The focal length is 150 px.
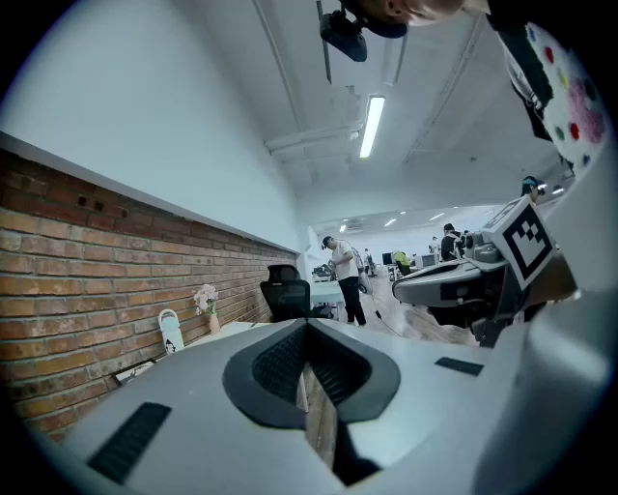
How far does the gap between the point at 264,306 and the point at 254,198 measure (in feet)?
3.729

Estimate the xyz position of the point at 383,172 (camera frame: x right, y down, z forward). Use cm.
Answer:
(191.3, -185.0, 313.5)

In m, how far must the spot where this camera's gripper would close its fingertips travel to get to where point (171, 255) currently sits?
0.834

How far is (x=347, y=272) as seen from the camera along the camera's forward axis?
7.215 ft

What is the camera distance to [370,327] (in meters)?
2.206

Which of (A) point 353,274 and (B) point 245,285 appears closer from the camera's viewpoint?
(B) point 245,285

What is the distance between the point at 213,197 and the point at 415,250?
6.171 m

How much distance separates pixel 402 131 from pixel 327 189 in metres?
2.020

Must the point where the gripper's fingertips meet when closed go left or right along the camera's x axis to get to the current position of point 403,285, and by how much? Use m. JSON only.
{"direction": "right", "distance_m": 0.099}

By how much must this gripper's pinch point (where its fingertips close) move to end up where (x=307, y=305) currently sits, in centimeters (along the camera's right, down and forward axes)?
(0.1, 44.4, 109.2)

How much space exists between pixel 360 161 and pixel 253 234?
307.7cm

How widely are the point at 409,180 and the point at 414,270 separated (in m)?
2.218

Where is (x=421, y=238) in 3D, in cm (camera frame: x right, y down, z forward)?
(440.0, -34.0, 473.7)

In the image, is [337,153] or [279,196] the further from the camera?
[337,153]

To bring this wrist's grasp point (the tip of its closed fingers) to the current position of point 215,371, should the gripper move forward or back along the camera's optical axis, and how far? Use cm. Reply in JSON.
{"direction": "back", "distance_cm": 6.6}

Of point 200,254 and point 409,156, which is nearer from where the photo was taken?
point 200,254

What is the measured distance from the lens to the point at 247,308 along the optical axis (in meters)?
1.186

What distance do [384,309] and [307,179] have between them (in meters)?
3.450

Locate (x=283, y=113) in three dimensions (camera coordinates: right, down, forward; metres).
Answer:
(-0.313, -1.814, 1.556)

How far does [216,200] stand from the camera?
0.791 m

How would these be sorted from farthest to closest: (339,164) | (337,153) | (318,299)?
1. (339,164)
2. (337,153)
3. (318,299)

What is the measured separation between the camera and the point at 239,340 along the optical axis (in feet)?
0.239

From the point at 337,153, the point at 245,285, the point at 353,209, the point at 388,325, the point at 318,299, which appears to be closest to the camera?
the point at 245,285

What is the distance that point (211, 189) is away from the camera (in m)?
0.748

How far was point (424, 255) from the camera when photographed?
8.178ft

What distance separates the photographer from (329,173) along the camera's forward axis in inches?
128.85

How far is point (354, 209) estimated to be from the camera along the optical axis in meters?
3.267
